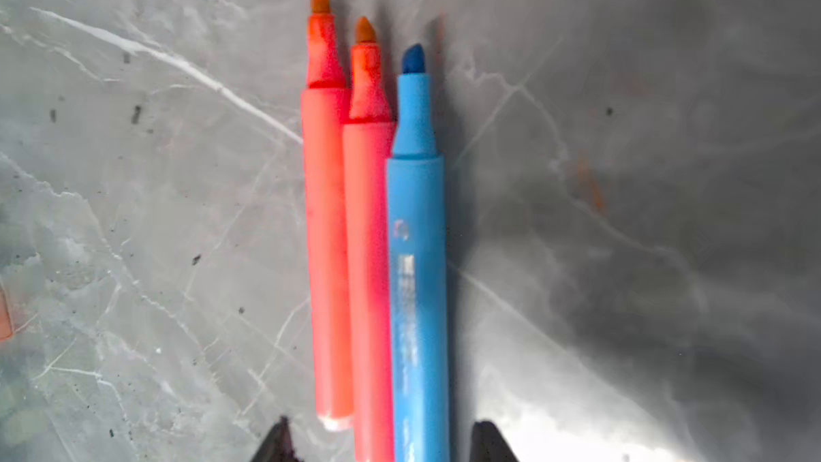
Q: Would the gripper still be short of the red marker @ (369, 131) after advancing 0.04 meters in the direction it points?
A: Yep
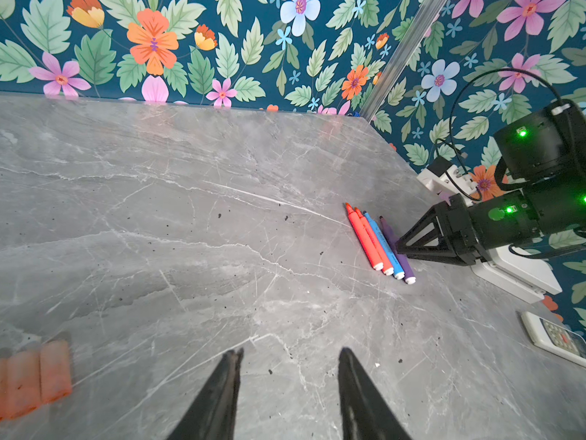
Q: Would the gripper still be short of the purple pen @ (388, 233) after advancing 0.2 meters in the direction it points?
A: Yep
